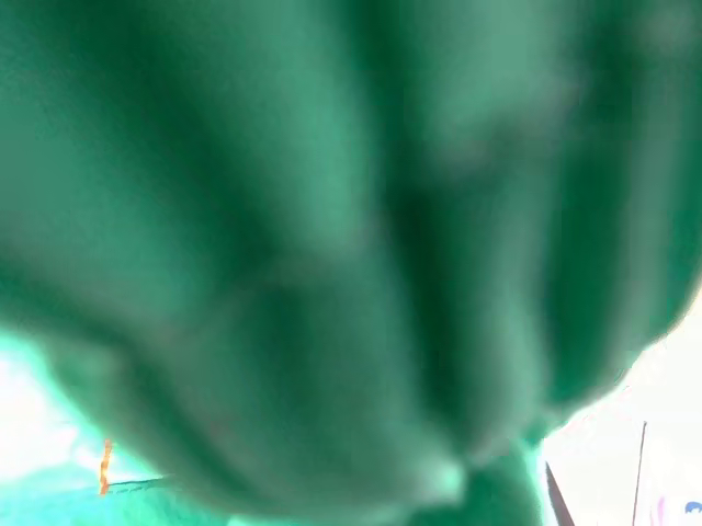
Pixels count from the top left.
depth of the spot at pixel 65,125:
41 mm.
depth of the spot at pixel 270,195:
44 mm.
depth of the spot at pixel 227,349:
50 mm.
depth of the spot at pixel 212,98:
41 mm.
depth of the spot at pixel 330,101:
43 mm.
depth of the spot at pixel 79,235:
45 mm.
